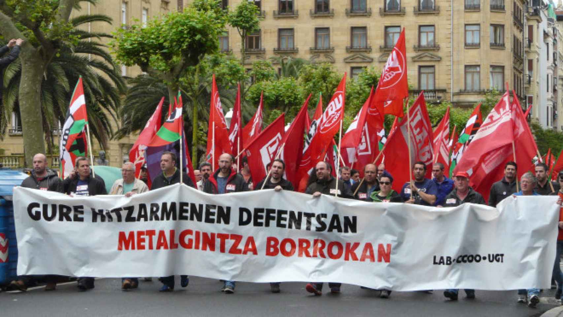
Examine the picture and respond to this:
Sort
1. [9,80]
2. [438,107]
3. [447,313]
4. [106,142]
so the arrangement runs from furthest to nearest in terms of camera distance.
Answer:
[438,107] → [106,142] → [9,80] → [447,313]

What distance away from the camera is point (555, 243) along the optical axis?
10984 mm

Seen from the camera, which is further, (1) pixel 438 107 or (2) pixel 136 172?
(1) pixel 438 107

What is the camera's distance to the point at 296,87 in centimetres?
4256

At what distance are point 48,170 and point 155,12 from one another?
39.9m

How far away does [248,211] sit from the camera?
1152 centimetres

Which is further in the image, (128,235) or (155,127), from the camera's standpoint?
(155,127)

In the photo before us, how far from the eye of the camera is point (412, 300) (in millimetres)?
11203

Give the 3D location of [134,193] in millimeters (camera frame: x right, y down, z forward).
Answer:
(-1836, 436, 12117)

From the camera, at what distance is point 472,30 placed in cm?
6325

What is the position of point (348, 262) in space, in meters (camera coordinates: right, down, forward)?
(0.79, 1.21, 11.32)

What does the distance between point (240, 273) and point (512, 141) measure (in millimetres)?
5093

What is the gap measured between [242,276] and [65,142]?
4.01m

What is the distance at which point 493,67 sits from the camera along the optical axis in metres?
64.0

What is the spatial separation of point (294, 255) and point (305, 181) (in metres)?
2.66

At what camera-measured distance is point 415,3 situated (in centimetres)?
6297

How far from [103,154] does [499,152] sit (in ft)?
57.4

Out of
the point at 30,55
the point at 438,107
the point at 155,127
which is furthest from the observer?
the point at 438,107

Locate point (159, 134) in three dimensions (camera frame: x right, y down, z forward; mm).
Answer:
(-1746, -342, 13828)

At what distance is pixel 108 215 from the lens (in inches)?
454

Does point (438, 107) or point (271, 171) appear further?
point (438, 107)

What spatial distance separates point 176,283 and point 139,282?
0.53m

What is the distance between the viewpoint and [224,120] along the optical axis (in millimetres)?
17891
